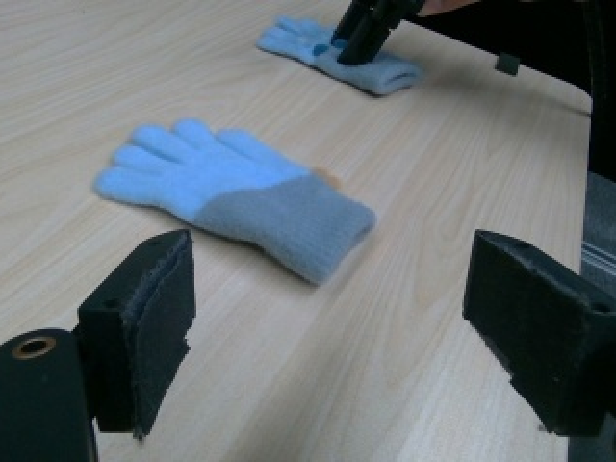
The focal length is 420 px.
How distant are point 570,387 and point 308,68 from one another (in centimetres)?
30.7

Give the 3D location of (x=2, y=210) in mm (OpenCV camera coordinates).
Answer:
(-137, -9, 182)

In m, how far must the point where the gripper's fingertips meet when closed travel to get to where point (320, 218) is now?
0.080

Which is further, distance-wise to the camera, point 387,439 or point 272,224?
point 272,224

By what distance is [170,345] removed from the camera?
81 millimetres

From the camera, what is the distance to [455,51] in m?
0.419

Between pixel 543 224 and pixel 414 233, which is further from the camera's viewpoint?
pixel 543 224

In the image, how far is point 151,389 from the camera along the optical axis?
73 millimetres

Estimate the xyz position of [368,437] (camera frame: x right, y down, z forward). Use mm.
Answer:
(21, 73, 147)

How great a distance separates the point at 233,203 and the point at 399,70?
208 millimetres

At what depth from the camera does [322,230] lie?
7.35 inches

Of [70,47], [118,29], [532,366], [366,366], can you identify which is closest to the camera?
[532,366]

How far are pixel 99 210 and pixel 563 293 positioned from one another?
18.7 cm

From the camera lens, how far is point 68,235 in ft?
0.588

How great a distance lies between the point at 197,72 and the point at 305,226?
0.176m

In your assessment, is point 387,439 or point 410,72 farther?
point 410,72

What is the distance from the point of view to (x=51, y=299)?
0.158m

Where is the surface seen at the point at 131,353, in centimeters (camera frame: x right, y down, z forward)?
(-2.8, 2.0, 6.6)

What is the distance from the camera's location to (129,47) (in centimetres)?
30.2

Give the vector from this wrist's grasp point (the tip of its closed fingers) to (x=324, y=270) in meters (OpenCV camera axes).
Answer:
(0.001, 0.009, 0.062)

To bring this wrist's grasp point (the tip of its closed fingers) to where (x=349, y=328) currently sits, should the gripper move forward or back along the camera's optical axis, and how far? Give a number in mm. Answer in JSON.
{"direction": "forward", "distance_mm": 62}

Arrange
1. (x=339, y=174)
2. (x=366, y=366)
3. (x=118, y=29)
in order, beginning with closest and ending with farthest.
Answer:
(x=366, y=366), (x=339, y=174), (x=118, y=29)

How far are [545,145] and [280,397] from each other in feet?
0.932

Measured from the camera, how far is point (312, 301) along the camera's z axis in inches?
7.15

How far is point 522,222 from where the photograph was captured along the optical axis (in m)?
0.249

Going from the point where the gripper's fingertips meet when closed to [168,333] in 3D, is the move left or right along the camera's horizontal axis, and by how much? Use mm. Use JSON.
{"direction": "left", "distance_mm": 33}

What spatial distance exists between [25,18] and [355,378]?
1.126ft
